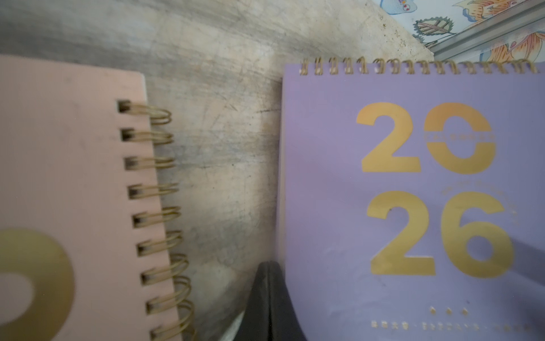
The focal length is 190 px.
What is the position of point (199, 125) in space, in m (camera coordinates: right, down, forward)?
(-0.032, -0.018, 0.087)

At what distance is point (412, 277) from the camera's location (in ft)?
0.307

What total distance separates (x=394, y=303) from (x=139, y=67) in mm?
150

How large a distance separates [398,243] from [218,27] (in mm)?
137

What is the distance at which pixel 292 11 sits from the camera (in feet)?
0.442

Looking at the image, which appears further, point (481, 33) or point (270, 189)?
point (481, 33)

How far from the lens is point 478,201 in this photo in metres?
0.093

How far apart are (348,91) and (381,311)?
0.105m

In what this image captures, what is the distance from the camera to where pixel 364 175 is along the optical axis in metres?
0.099

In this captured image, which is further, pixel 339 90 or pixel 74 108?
pixel 339 90

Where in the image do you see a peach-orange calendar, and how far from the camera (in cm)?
(74, 177), 5.4 cm

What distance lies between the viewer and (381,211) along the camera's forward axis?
0.097 m

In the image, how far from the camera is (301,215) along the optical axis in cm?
10.0

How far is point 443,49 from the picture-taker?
39.3cm

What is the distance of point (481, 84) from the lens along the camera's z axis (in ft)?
0.331

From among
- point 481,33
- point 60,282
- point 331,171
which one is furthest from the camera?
point 481,33

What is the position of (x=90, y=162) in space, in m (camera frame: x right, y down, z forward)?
(-0.053, -0.001, 0.056)

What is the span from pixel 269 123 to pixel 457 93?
3.96 inches
